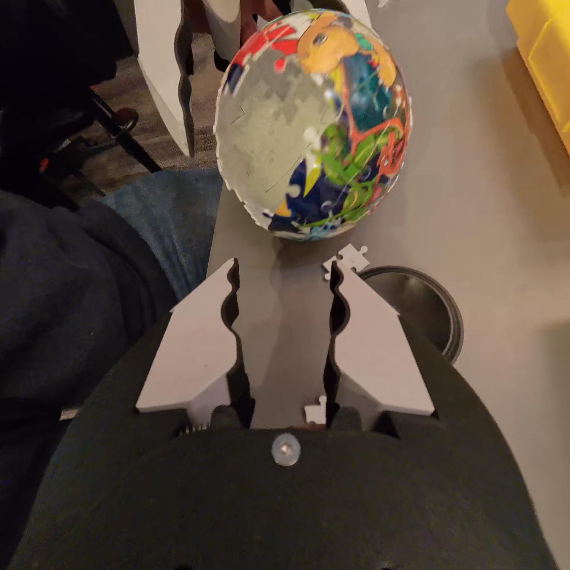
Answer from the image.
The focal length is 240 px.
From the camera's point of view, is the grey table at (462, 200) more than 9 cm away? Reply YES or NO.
YES

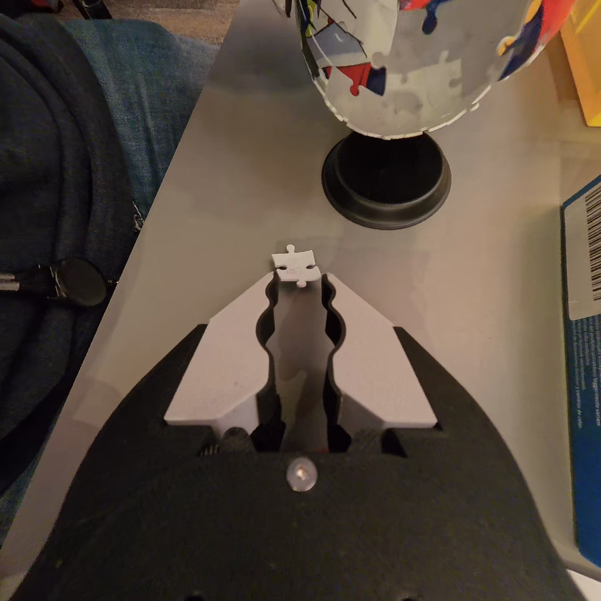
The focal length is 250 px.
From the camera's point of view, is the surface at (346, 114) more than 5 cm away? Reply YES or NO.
YES

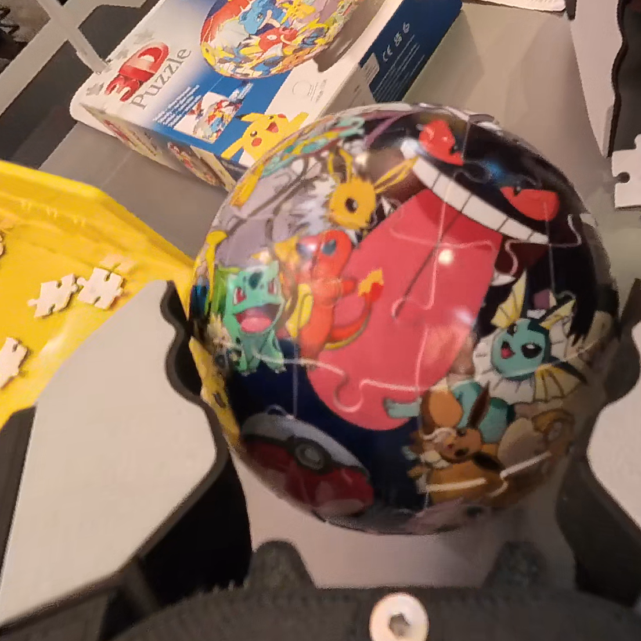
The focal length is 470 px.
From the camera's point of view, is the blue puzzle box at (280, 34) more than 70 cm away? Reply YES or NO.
NO

